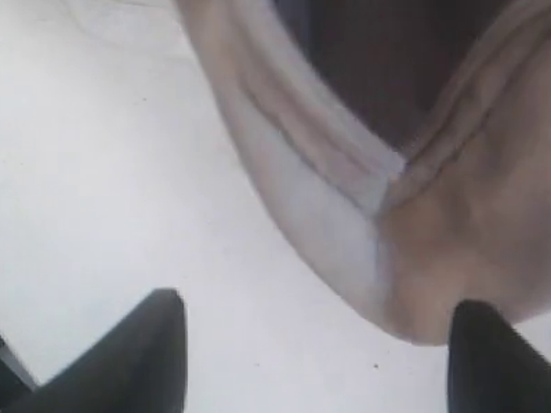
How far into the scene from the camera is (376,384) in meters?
0.304

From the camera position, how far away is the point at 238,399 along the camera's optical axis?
30.9cm

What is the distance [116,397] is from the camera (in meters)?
0.085

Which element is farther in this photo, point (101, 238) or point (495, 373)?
point (101, 238)

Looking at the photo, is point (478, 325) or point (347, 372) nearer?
point (478, 325)

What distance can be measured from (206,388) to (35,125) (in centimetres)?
13.6

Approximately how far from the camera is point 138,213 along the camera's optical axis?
0.300 metres

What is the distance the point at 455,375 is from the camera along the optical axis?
0.114m

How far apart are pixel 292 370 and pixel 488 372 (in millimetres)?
215

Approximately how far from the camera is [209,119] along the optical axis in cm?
29.1

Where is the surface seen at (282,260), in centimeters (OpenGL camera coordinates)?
(0.3, -2.3, -29.9)

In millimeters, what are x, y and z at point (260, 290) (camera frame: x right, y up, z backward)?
(-6, -37, -301)

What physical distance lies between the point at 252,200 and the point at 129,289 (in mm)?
67

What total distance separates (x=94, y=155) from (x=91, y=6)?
0.204ft

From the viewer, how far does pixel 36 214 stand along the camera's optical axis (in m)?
0.303

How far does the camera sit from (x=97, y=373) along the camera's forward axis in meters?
0.090

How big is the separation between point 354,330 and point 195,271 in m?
0.074

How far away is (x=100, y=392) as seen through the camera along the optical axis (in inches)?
3.36

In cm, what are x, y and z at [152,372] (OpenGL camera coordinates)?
(-1.7, -2.3, -9.8)

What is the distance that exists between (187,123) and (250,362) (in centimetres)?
10.8

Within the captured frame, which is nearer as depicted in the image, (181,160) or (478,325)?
(478,325)
